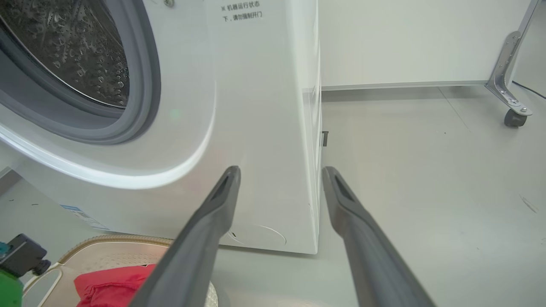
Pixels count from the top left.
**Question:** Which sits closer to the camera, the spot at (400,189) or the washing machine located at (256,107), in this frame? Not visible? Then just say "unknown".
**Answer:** the washing machine located at (256,107)

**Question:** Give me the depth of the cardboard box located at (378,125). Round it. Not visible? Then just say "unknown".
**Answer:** unknown

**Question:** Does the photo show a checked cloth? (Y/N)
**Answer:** N

